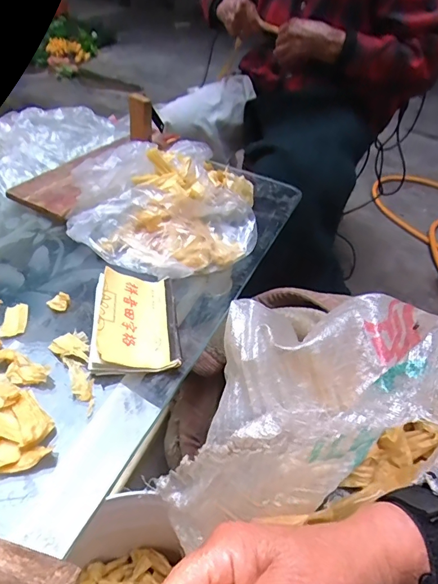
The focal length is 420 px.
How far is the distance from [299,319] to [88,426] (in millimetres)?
397

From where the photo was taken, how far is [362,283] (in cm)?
135.9

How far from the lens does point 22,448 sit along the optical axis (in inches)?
14.25

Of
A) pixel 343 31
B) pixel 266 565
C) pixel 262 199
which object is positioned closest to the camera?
pixel 266 565

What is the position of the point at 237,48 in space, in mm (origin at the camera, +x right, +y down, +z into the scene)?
(50, -650, 1117)

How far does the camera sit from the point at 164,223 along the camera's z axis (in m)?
0.580

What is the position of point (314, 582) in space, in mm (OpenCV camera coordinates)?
(46, 141, 204)

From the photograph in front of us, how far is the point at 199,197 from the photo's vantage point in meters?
0.654

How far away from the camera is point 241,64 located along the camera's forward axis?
118.2 cm

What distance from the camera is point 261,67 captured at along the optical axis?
111.6cm

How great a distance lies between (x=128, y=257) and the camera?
1.860ft

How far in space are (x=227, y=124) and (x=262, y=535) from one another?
104.3 centimetres

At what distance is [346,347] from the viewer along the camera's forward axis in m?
0.407

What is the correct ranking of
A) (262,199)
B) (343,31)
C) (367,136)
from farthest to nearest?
(367,136) → (343,31) → (262,199)

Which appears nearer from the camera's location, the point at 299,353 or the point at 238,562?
the point at 238,562

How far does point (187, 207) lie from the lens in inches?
24.63

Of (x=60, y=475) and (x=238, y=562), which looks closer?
(x=238, y=562)

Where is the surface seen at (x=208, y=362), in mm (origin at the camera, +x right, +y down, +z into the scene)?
(-16, 111, 663)

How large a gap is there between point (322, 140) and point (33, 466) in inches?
32.66

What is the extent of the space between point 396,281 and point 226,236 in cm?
94.8

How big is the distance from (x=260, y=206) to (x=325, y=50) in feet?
1.422

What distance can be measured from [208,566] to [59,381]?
282 millimetres

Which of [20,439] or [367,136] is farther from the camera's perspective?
[367,136]
